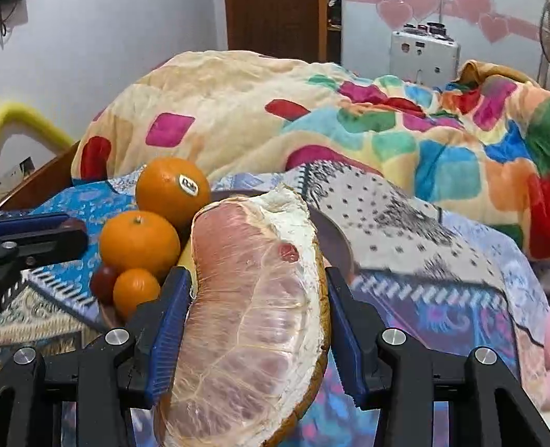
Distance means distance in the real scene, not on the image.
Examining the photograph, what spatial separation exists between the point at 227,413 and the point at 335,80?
0.896 metres

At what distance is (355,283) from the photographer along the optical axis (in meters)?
0.240

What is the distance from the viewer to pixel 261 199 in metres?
0.143

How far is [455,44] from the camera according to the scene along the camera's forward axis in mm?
1235

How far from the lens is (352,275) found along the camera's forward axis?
218 mm

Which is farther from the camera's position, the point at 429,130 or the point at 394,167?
the point at 429,130

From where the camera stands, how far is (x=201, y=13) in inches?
82.88

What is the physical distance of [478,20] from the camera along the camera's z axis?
1.334m

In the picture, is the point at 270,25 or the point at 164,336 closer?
the point at 164,336

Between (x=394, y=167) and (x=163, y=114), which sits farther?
(x=163, y=114)

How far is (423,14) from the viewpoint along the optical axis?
1454mm

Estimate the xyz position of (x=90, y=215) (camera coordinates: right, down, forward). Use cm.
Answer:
(-20.2, -0.6, 31.2)

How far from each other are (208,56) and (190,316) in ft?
2.667

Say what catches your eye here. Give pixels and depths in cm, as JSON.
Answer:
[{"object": "big peeled pomelo wedge", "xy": [256, 320], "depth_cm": 9.6}]

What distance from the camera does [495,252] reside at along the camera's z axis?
0.386 metres

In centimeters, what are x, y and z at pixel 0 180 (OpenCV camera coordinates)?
(-109.1, -14.8, 92.9)

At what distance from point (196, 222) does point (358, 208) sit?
0.279 m

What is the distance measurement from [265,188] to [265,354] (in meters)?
0.365
